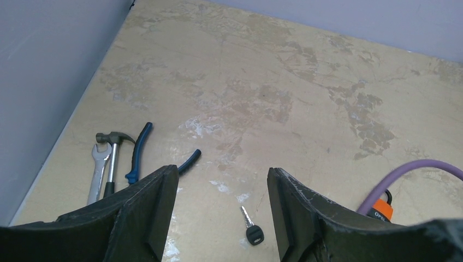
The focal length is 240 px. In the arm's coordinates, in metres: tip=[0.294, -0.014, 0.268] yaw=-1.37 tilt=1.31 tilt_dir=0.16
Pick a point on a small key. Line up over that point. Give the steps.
Small key: at (254, 233)
Going straight down, the gripper lands at: (209, 219)
Error right in the picture ≈ 0.072 m
Error up in the picture ≈ -0.021 m
Picture right, in the arm's axes = (cos(yaw), sin(yaw)) = (cos(-1.37), sin(-1.37)) = (0.199, -0.980)
Picture up, in the arm's axes = (-sin(yaw), cos(yaw)) = (0.980, 0.199)
Move = error right × picture right + error up × picture up = 0.072 × (0.199, -0.980) + (-0.021) × (0.980, 0.199) = (-0.006, -0.075) m
Goal = tip + move = (0.294, -0.014) + (-0.006, -0.075) = (0.288, -0.089) m
Length of the move = √((-0.006)² + (-0.075)²) = 0.075 m
Lined up already (within 0.02 m)? 0.075 ≥ 0.02, so no
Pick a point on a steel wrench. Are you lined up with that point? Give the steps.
Steel wrench: at (100, 155)
Going straight down, the gripper lands at: (209, 219)
Error right in the picture ≈ -0.185 m
Error up in the picture ≈ 0.095 m
Picture right, in the arm's axes = (cos(yaw), sin(yaw)) = (cos(-1.37), sin(-1.37)) = (0.199, -0.980)
Picture up, in the arm's axes = (-sin(yaw), cos(yaw)) = (0.980, 0.199)
Move = error right × picture right + error up × picture up = -0.185 × (0.199, -0.980) + 0.095 × (0.980, 0.199) = (0.056, 0.200) m
Goal = tip + move = (0.294, -0.014) + (0.056, 0.200) = (0.350, 0.186) m
Length of the move = √(0.056² + 0.200²) = 0.208 m
Lined up (within 0.02 m)? 0.208 ≥ 0.02, so no
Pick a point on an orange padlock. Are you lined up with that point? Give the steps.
Orange padlock: at (381, 210)
Going straight down, the gripper lands at: (209, 219)
Error right in the picture ≈ 0.292 m
Error up in the picture ≈ 0.015 m
Picture right, in the arm's axes = (cos(yaw), sin(yaw)) = (cos(-1.37), sin(-1.37)) = (0.199, -0.980)
Picture up, in the arm's axes = (-sin(yaw), cos(yaw)) = (0.980, 0.199)
Move = error right × picture right + error up × picture up = 0.292 × (0.199, -0.980) + 0.015 × (0.980, 0.199) = (0.073, -0.283) m
Goal = tip + move = (0.294, -0.014) + (0.073, -0.283) = (0.367, -0.297) m
Length of the move = √(0.073² + (-0.283)²) = 0.292 m
Lined up (within 0.02 m)? 0.292 ≥ 0.02, so no
